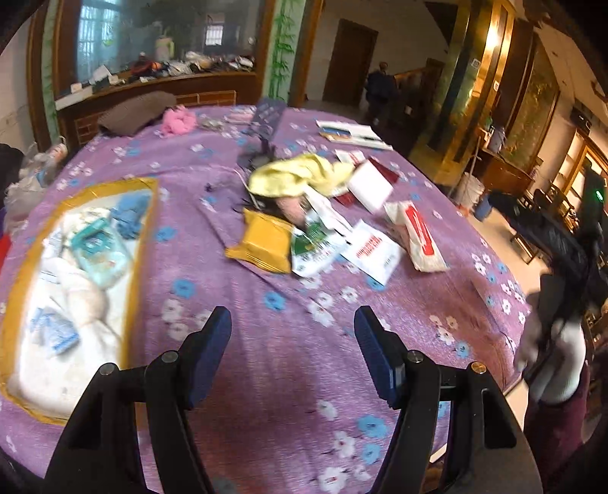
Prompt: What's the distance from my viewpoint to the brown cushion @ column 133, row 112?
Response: 43.2 centimeters.

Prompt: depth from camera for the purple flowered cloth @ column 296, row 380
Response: 17.3 centimeters from the camera.

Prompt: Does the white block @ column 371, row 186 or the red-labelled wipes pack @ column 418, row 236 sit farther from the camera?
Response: The white block is more distant.

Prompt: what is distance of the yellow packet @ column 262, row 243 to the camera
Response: The yellow packet @ column 262, row 243 sits about 23.9 centimeters away.

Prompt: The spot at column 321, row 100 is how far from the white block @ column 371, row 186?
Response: My estimate is 452.1 centimeters.

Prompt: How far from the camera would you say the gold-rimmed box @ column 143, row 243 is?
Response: Maybe 19.5 centimeters.

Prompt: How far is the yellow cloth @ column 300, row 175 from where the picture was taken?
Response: Depth: 28.6 centimeters.

